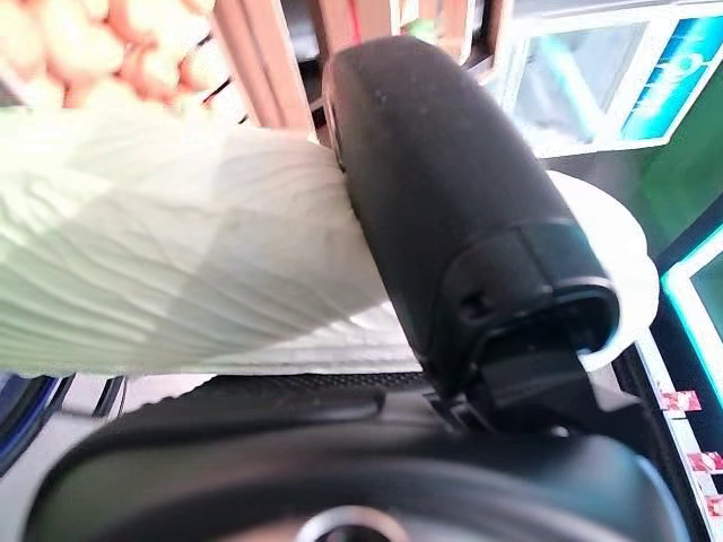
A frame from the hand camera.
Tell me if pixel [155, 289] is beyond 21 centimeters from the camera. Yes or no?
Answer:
No.
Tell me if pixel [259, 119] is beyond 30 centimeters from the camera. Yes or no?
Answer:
Yes.
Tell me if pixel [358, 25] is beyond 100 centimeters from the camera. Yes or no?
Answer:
No.
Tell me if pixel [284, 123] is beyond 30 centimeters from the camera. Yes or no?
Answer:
Yes.
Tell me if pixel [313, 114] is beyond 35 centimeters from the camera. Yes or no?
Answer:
Yes.
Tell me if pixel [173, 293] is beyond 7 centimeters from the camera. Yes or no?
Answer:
Yes.
